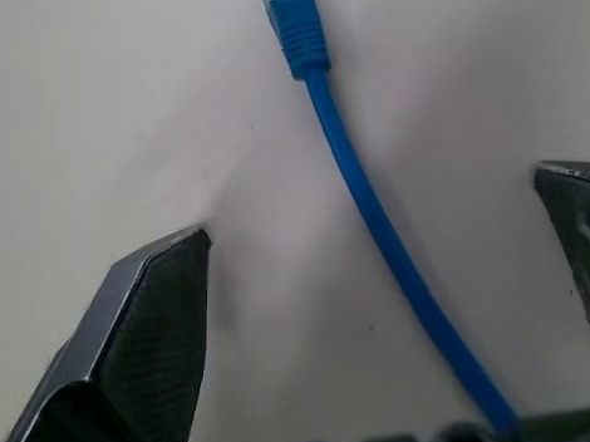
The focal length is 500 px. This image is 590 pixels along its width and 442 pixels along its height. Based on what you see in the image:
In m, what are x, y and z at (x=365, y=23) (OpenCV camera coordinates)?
(0.017, -0.046, 0.113)

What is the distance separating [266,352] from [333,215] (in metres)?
0.03

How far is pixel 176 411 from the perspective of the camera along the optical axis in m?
0.08

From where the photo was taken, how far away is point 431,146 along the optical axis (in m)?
0.10

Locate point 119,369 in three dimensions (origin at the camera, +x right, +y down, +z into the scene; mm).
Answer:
(-23, 19, 67)

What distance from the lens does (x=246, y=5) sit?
118 mm

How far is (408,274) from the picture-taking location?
0.322ft

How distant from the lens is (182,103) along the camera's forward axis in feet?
0.38

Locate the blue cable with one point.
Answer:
[363, 196]

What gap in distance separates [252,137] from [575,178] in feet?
0.22

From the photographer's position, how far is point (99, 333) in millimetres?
68

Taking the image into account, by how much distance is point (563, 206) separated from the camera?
86mm

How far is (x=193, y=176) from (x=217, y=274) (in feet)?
0.07

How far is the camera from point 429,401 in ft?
0.31

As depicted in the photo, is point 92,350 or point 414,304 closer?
point 92,350

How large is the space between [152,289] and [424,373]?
5.4 centimetres

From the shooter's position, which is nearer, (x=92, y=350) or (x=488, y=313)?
(x=92, y=350)
